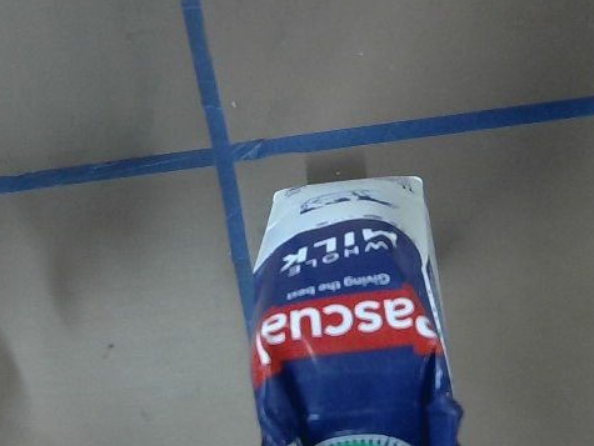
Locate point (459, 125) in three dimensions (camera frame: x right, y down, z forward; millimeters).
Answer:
(87, -52, 310)

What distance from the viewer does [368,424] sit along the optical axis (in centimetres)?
13.0

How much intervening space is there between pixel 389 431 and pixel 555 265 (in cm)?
23.6

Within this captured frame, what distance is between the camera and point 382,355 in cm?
13.3

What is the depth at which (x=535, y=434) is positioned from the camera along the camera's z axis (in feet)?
1.176

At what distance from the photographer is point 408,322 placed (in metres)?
0.135

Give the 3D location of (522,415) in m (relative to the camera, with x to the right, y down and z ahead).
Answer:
(0.141, 0.121, 0.356)

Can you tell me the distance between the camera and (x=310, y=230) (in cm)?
18.5

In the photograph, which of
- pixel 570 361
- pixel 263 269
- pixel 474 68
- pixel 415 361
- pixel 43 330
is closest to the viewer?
pixel 415 361

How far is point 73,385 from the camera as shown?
37.7 centimetres

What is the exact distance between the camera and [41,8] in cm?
31.2

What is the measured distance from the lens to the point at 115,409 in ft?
1.244

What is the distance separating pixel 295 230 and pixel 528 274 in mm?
193

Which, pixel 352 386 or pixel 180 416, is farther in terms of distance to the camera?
pixel 180 416

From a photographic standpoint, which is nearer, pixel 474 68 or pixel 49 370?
pixel 474 68

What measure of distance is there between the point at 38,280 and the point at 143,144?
110 mm

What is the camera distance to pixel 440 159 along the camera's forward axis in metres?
0.316

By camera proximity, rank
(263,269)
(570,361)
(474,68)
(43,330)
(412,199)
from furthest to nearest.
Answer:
(43,330), (570,361), (474,68), (412,199), (263,269)

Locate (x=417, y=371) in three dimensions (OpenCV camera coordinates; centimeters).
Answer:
(2.7, 3.4, 13.1)

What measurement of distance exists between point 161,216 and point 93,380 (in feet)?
0.403

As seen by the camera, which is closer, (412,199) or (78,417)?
(412,199)

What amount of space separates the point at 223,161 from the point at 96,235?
8.9cm

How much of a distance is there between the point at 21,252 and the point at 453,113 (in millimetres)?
263
